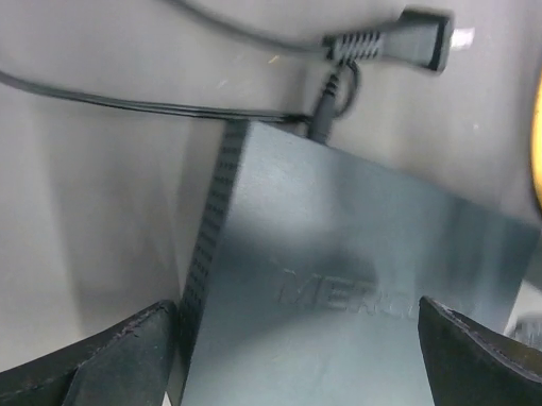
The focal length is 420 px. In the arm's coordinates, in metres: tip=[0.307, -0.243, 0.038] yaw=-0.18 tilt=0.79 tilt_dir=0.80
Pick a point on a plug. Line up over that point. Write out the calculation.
Plug: pixel (417, 39)
Going straight down, the gripper lands at: (296, 309)
Offset right in the image: about 0.057 m
Offset up in the image: about 0.097 m
Image right, in the arm's axes = (cos(yaw), sin(yaw)) = (cos(-0.18), sin(-0.18)) = (0.984, -0.179)
Image up, in the arm's axes = (-sin(yaw), cos(yaw)) = (0.179, 0.984)
Move = offset right * image right + offset up * image up = 0.057 * (0.984, -0.179) + 0.097 * (0.179, 0.984) = (0.073, 0.085) m
New position = tip + move = (0.307, -0.243) + (0.073, 0.085) = (0.380, -0.158) m
Distance to move = sqrt(0.073^2 + 0.085^2) = 0.112 m
Lined up before moving (within 0.02 m)? 0.112 >= 0.02, so no
